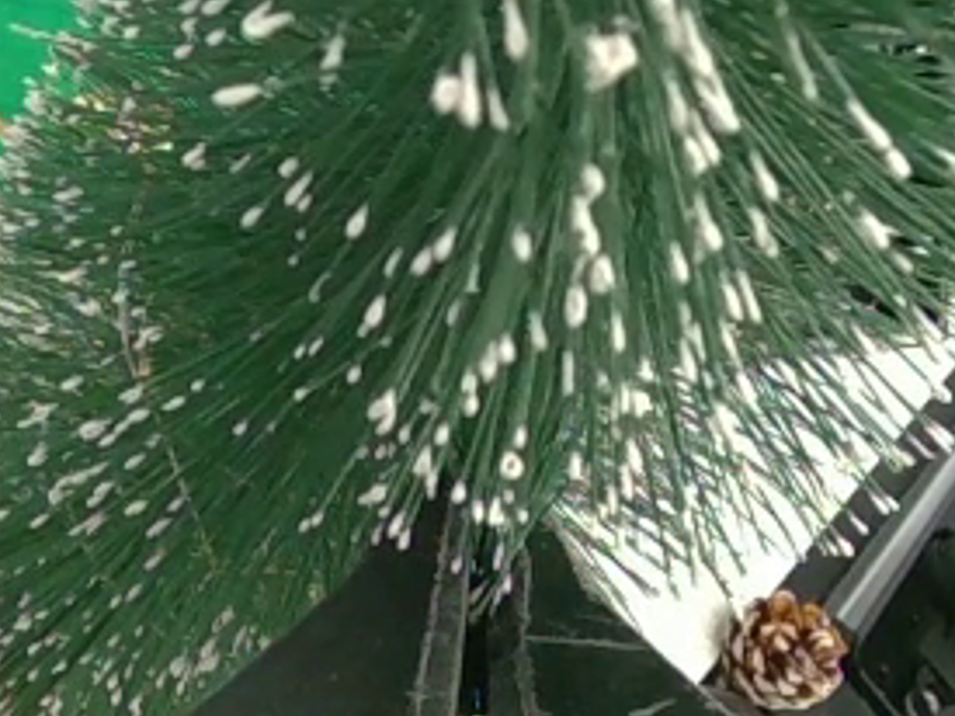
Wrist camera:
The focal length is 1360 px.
* **nearer to lens (the tree / the pine cone at (783, 648)):** The tree
* **the pine cone at (783, 648) width (real):** 1.9 inches
